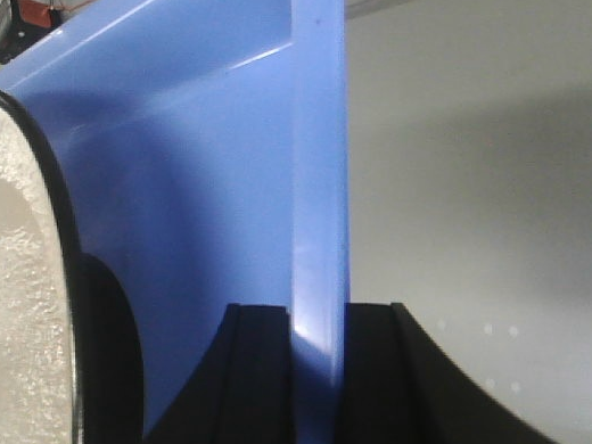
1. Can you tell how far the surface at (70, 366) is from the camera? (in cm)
That's 13.0 cm.
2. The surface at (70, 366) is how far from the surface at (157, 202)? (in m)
Best guess: 0.095 m.
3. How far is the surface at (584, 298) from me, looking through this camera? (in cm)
93.7 cm, roughly.
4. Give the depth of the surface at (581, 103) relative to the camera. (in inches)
Looks like 39.2 in.
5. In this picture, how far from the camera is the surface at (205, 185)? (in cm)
19.7 cm or so.
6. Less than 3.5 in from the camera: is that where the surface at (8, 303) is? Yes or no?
no
